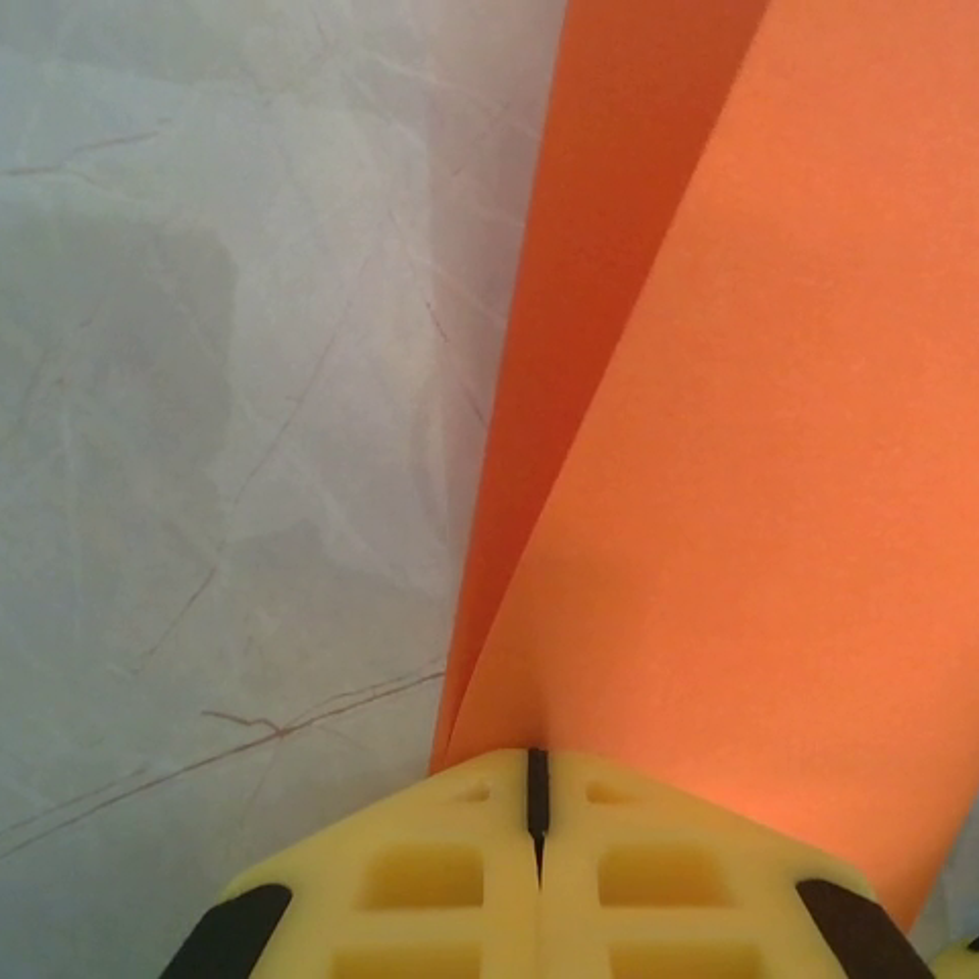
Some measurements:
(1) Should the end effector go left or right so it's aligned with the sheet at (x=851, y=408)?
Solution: right
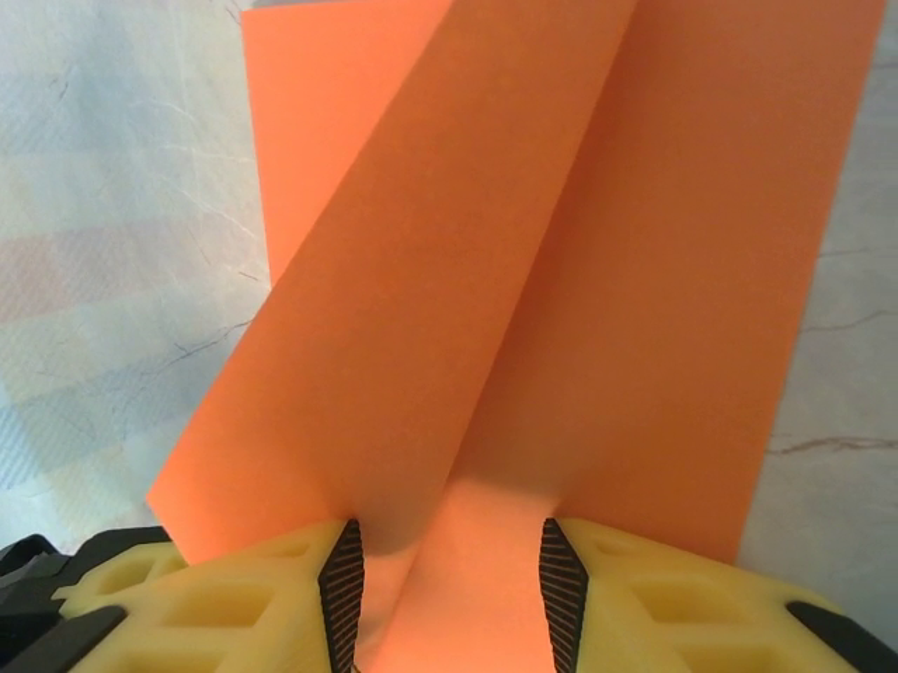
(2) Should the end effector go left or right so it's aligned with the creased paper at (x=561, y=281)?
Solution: right
